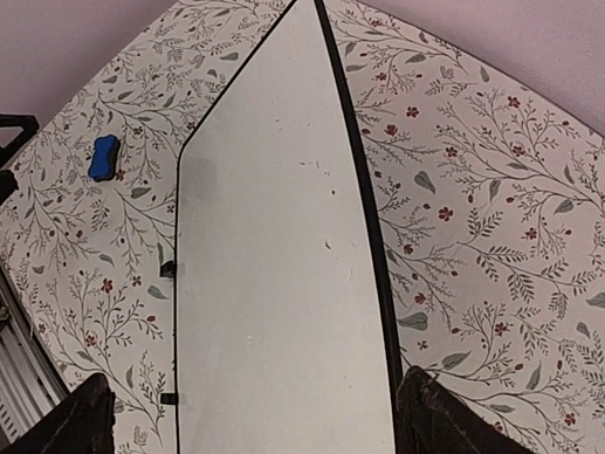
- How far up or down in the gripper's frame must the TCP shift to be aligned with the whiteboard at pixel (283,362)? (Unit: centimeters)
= 11 down
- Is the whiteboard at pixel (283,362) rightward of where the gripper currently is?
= Yes.
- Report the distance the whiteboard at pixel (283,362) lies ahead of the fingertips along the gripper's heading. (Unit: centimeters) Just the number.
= 10
